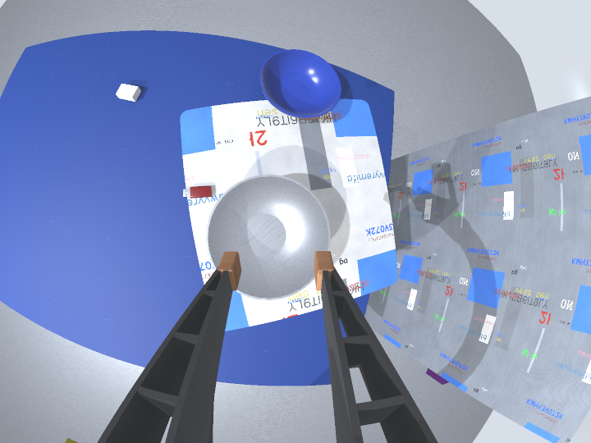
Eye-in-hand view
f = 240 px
Forward distance along the gripper's axis, fingertips to the bowl @ (300,84)? Tell me briefly.
Answer: Still 37.8 centimeters.
Is the gripper currently to the right of the bowl @ (269,235), so that it must move left?
Answer: yes
Q: lateral offset of the plug from the end effector's fingertips. Tell me briefly.
Answer: I'd say 13.8 centimeters to the left.
How much further along its pointing direction must the tool tip go to reach the level of the bowl @ (269,235)? Tell me briefly.
Answer: Around 23.3 centimeters forward.
Find: distance between gripper tips and the block. Tell me briefly.
Answer: 42.0 centimeters away.
Check the distance from my fingertips to the point at (150,112). Tell me briefly.
Answer: My estimate: 38.7 centimeters.
